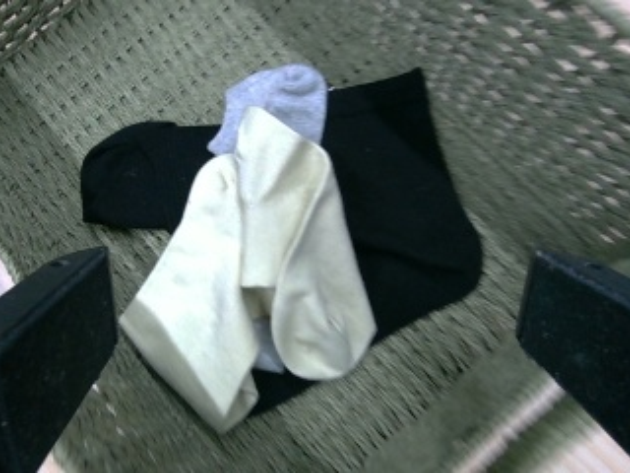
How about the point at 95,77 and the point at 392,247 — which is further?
the point at 95,77

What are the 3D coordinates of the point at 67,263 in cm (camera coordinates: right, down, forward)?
(-4.7, 0.5, 7.8)

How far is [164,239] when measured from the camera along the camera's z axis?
0.891 feet

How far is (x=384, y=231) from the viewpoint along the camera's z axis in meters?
0.257

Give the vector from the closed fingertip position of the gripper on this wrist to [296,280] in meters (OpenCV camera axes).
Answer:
(-0.009, 0.016, 0.101)

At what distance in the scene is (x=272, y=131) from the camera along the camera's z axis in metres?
0.214

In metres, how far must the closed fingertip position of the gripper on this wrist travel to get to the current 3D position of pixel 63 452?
0.110

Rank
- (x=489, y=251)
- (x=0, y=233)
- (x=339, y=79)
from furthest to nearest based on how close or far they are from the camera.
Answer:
(x=339, y=79) > (x=489, y=251) > (x=0, y=233)

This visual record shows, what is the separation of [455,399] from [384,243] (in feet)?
0.296

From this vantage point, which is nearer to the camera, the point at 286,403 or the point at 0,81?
the point at 286,403

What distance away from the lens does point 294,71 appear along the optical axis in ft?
0.884

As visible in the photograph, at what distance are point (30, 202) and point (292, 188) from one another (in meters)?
0.195

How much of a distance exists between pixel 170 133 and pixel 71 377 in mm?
228

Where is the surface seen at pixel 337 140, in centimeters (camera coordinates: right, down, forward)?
(1.4, -6.1, 27.5)

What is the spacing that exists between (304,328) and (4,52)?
29.8cm

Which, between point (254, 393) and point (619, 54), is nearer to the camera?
point (619, 54)

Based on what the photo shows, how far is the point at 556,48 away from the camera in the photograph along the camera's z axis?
0.193 m

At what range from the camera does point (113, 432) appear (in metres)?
0.172

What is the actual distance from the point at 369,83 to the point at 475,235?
0.115 m

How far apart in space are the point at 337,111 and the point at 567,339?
0.723 ft

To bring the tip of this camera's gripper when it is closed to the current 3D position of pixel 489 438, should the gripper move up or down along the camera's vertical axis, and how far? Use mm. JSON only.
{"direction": "down", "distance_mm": 69}

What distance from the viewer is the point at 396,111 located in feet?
0.914

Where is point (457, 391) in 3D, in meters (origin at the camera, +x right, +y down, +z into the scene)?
(0.075, 0.082, 0.232)

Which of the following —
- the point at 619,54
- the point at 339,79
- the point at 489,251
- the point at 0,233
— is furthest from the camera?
the point at 339,79

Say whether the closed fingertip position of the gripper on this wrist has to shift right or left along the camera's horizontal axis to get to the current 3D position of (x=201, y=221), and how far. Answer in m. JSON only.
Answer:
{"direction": "left", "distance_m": 0.060}

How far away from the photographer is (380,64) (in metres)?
0.292

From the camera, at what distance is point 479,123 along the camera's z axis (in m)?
0.268
